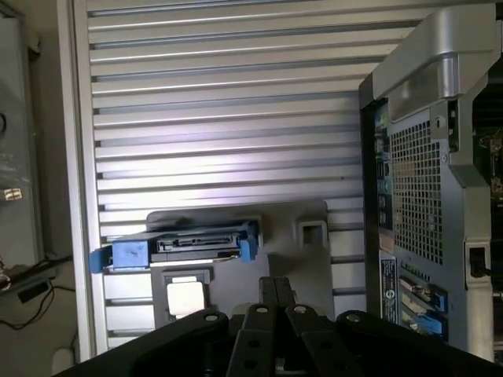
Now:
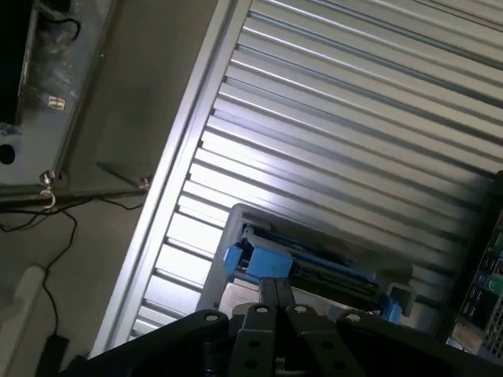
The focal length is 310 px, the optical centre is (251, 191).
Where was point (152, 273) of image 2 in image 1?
[106, 305]
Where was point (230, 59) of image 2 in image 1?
[92, 92]
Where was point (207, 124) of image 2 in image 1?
[96, 157]
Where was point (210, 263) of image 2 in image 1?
[149, 275]
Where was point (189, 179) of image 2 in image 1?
[102, 210]
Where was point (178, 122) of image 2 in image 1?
[71, 165]
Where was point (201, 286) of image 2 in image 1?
[151, 298]
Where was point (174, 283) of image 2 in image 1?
[127, 306]
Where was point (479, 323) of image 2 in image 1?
[389, 225]
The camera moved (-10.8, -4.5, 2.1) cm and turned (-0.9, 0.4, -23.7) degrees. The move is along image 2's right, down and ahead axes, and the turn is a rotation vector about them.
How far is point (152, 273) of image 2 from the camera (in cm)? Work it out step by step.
Match in image 1: (106, 305)
Lens distortion: small
Corrected for the turn = (106, 305) rotated by (0.9, -0.4, 23.7) degrees = (71, 232)
Parallax in x = 71 - 152 = -81 px
Pixels from centre = 71 - 251 = -180 px
Depth = (focal length · move right - pixels from centre · move ahead) / parallax = (310 · (-10.8) - (-180) · 2.1) / (-81) = (-3348 - (-378)) / (-81) = -2970 / (-81) = 36.7 cm
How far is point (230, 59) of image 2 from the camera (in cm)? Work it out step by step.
Match in image 1: (92, 92)
Lens distortion: small
Corrected for the turn = (92, 92) rotated by (0.9, -0.4, 23.7) degrees = (143, 30)
Parallax in x = 143 - 230 = -87 px
Pixels from centre = 143 - 251 = -108 px
Depth = (focal length · move right - pixels from centre · move ahead) / parallax = (310 · (-10.8) - (-108) · 2.1) / (-87) = (-3348 - (-226.8)) / (-87) = -3121.2 / (-87) = 35.9 cm
